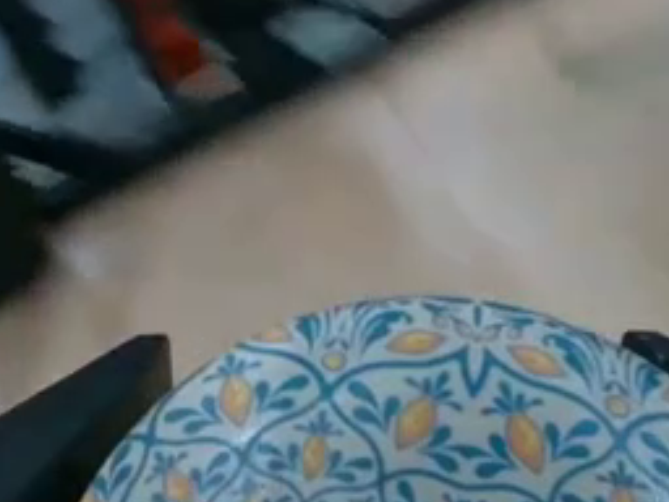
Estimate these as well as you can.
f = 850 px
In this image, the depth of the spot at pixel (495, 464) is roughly 2.6 inches.
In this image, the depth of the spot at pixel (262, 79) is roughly 24.3 inches.
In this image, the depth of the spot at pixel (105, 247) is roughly 21.6 inches.
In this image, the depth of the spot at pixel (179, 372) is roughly 15.0 inches.
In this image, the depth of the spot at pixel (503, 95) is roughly 18.5 inches.
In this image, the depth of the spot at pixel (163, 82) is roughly 107.4 inches.
